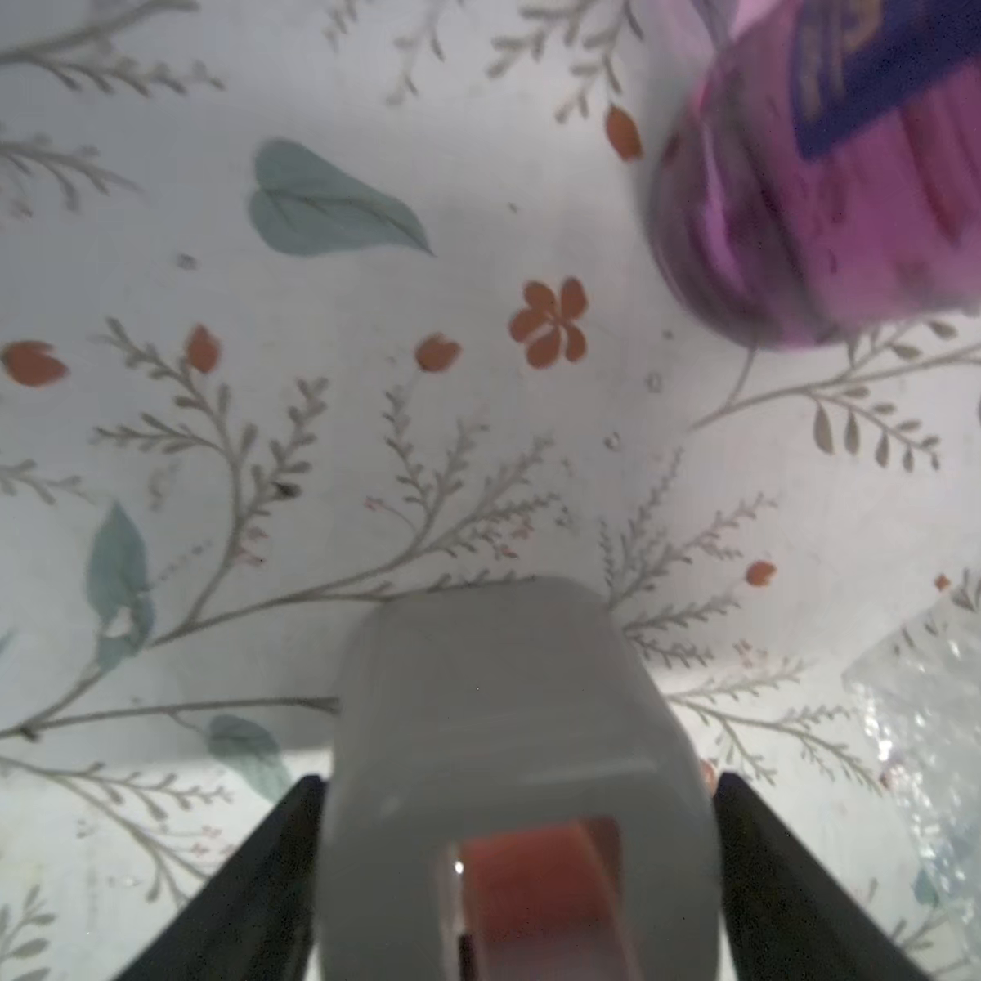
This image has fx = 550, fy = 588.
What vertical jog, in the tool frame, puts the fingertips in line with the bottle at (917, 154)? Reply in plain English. 3.6 in up.
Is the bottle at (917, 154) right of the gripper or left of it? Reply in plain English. My answer: right.
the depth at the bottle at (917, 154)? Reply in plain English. Roughly 2.2 in.
